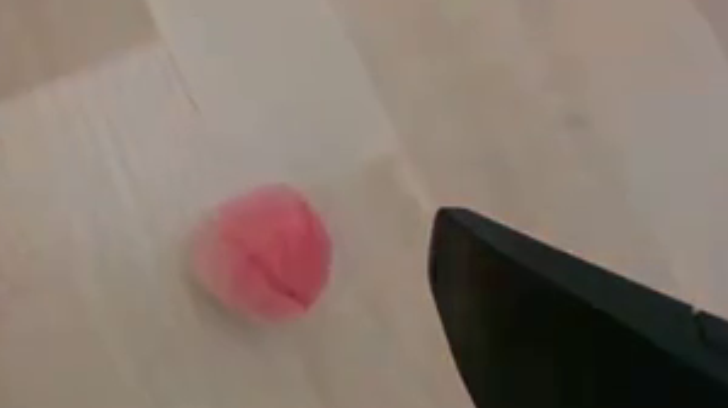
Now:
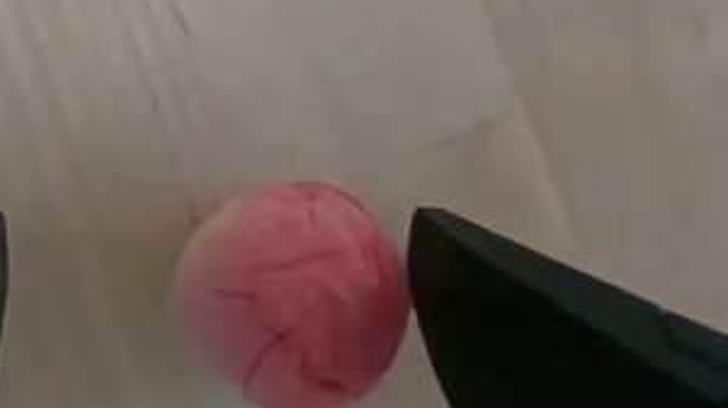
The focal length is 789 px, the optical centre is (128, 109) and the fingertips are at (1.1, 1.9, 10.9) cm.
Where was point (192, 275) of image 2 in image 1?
[209, 248]
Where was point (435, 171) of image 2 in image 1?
[352, 188]
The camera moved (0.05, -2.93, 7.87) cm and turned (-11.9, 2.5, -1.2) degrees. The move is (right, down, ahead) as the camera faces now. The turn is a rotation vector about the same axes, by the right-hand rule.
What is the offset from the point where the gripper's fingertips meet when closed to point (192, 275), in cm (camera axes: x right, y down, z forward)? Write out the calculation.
Same point in image 1: (209, 248)
Lens distortion: small
Corrected for the turn = (209, 248) rotated by (11.9, -2.5, 1.2) degrees = (172, 84)
Parallax in y = 84 − 275 = -191 px
Pixels from centre = 84 − 109 = -25 px
Depth = (focal length × move down − pixels from centre × move ahead) ÷ parallax = (789 × (-2.93) − (-25) × 7.87) ÷ (-191) = (-2311.77 − (-196.75)) ÷ (-191) = -2115.02 ÷ (-191) = 11.1 cm
Right of the camera = (x − centre x) × depth ÷ focal length = (192 − 128) × 11.1 ÷ 789 = 0.9 cm
Down from the camera = (y − centre y) × depth ÷ focal length = (275 − 109) × 11.1 ÷ 789 = 2.3 cm
Offset = (right, down, depth) − fingertips = (0.9, 2.3, 11.1) − (1.1, 1.9, 10.9) = (-0.2, 0.4, 0.2) cm
Would closing now pinch that exact spot? yes
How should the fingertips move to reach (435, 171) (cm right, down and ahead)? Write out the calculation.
Same point in image 1: (352, 188)
Lens distortion: small
Corrected for the turn = (352, 188) rotated by (11.9, -2.5, 1.2) degrees = (315, 28)
Parallax in y = 28 − 171 = -143 px
Pixels from centre = 28 − 109 = -81 px
Depth = (focal length × move down − pixels from centre × move ahead) ÷ parallax = (789 × (-2.93) − (-81) × 7.87) ÷ (-143) = (-2311.77 − (-637.47)) ÷ (-143) = -1674.3 ÷ (-143) = 11.7 cm
Right of the camera = (x − centre x) × depth ÷ focal length = (435 − 128) × 11.7 ÷ 789 = 4.6 cm
Down from the camera = (y − centre y) × depth ÷ focal length = (171 − 109) × 11.7 ÷ 789 = 0.9 cm
Offset = (right, down, depth) − fingertips = (4.6, 0.9, 11.7) − (1.1, 1.9, 10.9) = (3.5, -1.0, 0.8) cm
Would closing now pinch that exact spot? maybe
